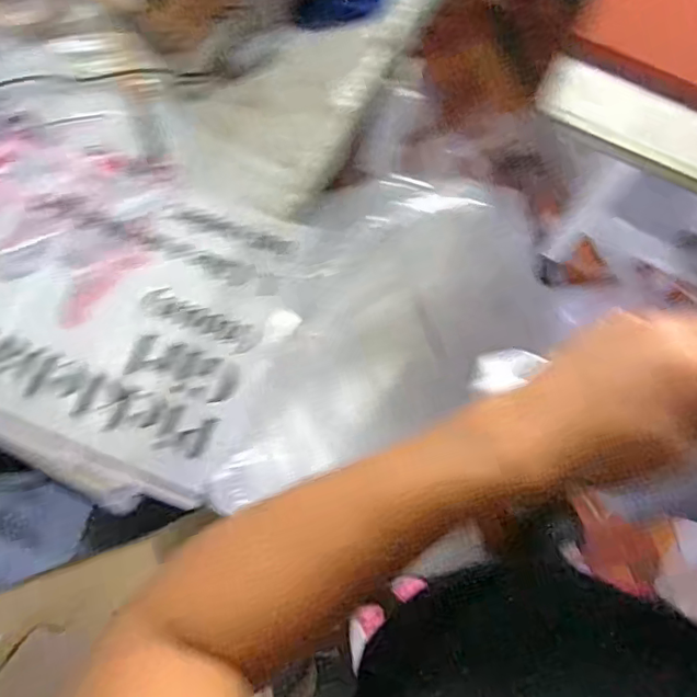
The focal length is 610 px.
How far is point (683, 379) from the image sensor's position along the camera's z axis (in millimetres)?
250

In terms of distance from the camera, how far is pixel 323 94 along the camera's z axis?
66.0 cm

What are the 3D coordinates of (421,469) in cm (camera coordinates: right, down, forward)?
(3.6, 5.8, 29.6)

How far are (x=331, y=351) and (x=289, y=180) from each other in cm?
21.4

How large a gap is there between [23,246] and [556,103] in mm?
546

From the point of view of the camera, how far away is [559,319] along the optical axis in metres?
1.312

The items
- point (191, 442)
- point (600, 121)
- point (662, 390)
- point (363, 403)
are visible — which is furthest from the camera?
point (363, 403)

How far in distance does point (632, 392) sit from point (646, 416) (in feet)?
0.036

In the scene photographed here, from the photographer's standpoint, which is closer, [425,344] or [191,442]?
[191,442]

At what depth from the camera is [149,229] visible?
0.643 meters

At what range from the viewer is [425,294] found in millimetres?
866

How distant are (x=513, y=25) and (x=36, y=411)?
4.313ft

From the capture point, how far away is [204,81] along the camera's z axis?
2.162 feet

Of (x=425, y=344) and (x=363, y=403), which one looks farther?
(x=425, y=344)

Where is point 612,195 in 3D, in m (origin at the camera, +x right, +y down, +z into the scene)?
(0.488, -0.283, 1.084)

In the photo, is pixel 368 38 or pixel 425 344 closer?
pixel 368 38

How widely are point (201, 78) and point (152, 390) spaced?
13.35 inches

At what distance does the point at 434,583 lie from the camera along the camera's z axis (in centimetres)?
61.6

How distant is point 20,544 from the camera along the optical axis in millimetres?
1382

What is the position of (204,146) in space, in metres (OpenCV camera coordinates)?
(-0.152, -0.215, 0.647)

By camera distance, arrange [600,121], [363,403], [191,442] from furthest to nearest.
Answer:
[363,403] → [191,442] → [600,121]

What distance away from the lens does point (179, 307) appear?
0.625 meters

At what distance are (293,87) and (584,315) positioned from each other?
0.888 m
